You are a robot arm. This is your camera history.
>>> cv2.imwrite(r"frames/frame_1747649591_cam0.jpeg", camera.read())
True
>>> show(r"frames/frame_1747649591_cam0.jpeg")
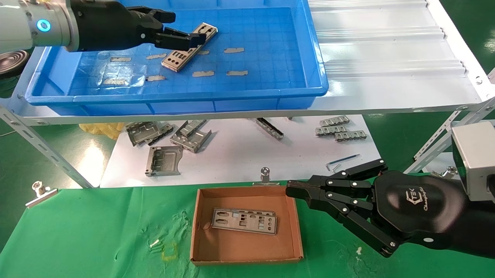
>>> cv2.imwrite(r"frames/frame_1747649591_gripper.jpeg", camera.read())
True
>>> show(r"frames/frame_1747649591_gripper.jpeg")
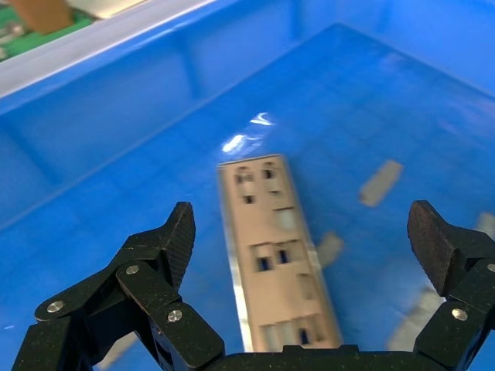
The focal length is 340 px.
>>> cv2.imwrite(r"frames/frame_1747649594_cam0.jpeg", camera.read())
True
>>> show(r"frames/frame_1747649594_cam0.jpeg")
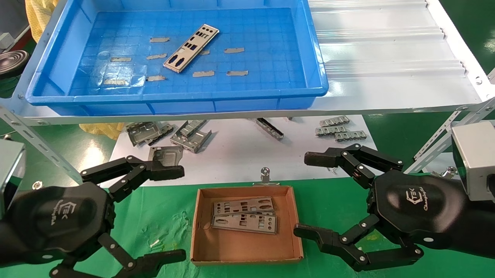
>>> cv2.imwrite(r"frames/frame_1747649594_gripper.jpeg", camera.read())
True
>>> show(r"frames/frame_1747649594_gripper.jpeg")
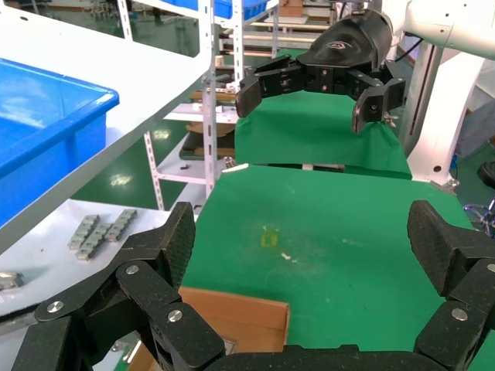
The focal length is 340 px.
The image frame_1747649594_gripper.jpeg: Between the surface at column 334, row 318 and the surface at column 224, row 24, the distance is 1181 millimetres.
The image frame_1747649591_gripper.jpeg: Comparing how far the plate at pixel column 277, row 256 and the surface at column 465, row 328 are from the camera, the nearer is the surface at column 465, row 328.
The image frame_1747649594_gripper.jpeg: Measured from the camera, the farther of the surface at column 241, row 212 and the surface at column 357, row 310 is the surface at column 241, row 212.
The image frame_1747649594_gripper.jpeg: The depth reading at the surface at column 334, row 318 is 558 millimetres.
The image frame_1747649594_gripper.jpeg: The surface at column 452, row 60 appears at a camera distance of 1601 millimetres.
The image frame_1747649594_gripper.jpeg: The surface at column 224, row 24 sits 1334 millimetres from the camera.
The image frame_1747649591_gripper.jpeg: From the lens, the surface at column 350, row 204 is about 260 millimetres away.
